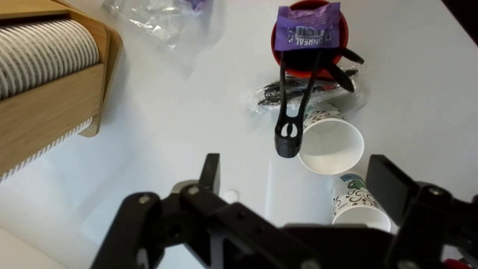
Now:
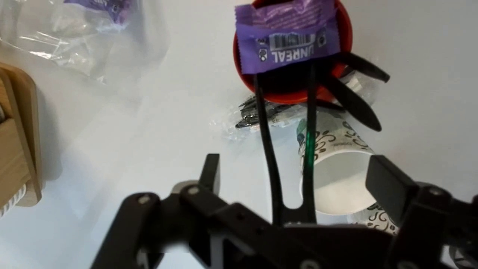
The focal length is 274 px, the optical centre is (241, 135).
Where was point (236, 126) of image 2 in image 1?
[258, 103]
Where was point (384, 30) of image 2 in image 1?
[378, 49]
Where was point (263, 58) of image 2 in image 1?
[289, 41]
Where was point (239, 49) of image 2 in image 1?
[276, 33]
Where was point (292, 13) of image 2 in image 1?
[312, 16]
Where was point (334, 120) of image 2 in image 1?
[332, 107]
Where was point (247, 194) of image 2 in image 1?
[254, 165]
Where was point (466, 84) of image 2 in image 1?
[437, 103]
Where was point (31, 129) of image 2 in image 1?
[109, 76]
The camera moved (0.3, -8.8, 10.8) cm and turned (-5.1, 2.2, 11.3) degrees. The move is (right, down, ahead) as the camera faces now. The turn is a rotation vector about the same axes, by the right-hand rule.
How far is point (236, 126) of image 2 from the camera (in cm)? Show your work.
Match in image 1: (258, 103)
Lens distortion: small
Without the rotation = (258, 103) rotated by (5.1, -2.2, -11.3) degrees = (239, 76)
Parallax in y = 76 - 126 = -50 px
Pixels from centre = 76 - 135 = -59 px
Depth = (focal length · move down - pixels from centre · move ahead) / parallax = (274 · (-8.8) - (-59) · 10.8) / (-50) = (-2411.2 - (-637.2)) / (-50) = -1774 / (-50) = 35.5 cm
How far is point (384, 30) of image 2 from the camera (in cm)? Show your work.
Match in image 1: (378, 49)
Lens distortion: small
Without the rotation = (378, 49) rotated by (5.1, -2.2, -11.3) degrees = (348, -2)
Parallax in x = 348 - 384 = -36 px
Pixels from centre = 348 - 241 = 107 px
Depth = (focal length · move right - pixels from centre · move ahead) / parallax = (274 · 0.3 - 107 · 10.8) / (-36) = (82.2 - 1155.6) / (-36) = -1073.4 / (-36) = 29.8 cm
